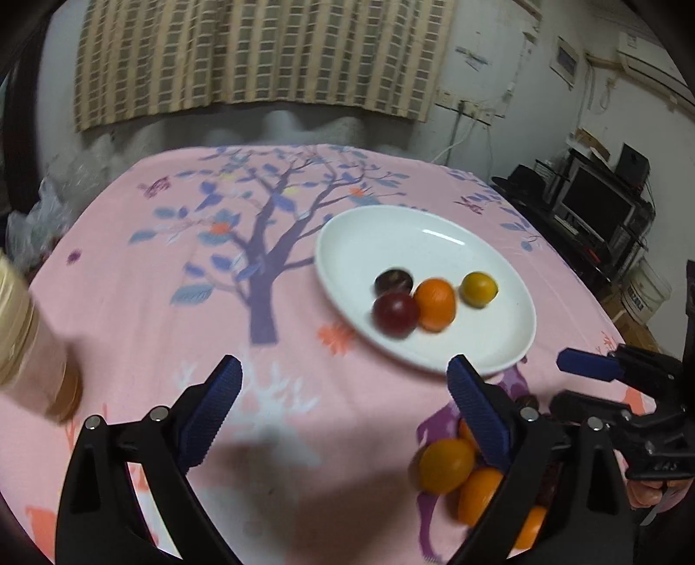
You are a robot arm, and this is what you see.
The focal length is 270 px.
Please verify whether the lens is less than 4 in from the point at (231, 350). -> nope
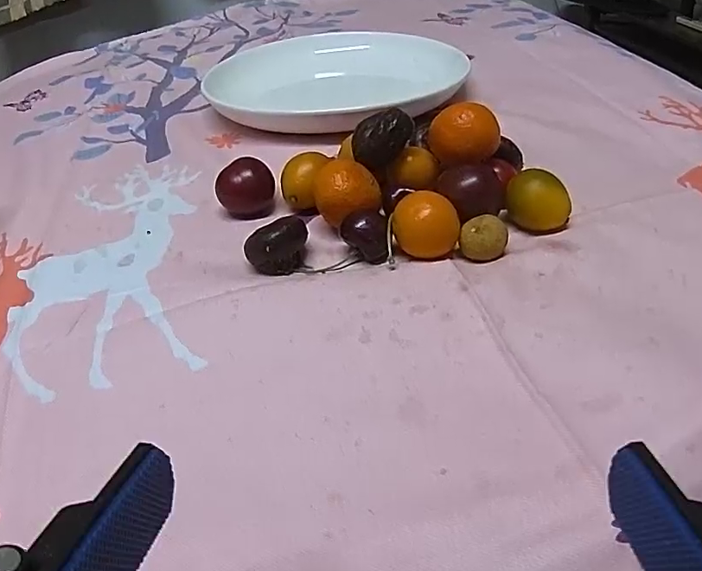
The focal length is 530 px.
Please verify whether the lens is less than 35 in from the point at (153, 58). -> yep
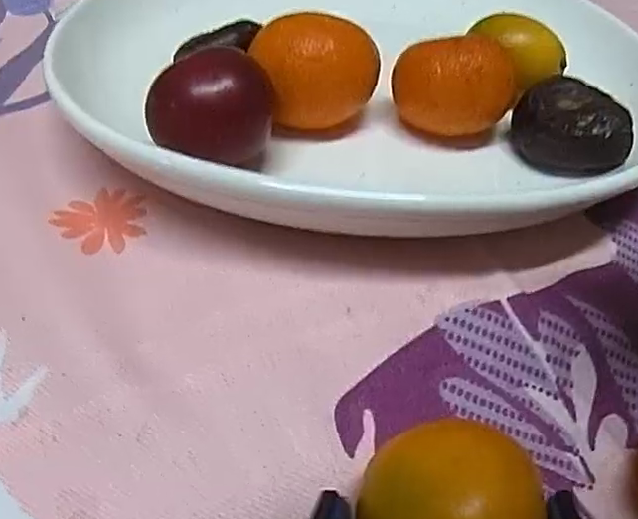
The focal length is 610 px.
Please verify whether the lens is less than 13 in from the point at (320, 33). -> yep
